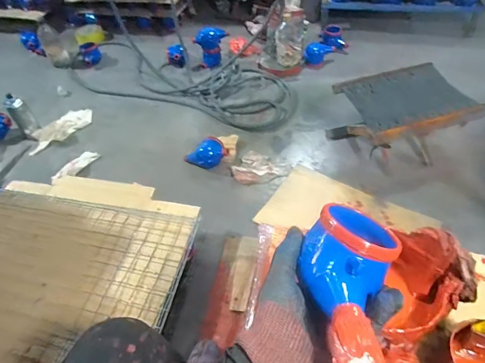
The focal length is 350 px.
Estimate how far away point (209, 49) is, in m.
1.481
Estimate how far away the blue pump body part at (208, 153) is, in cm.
113.7
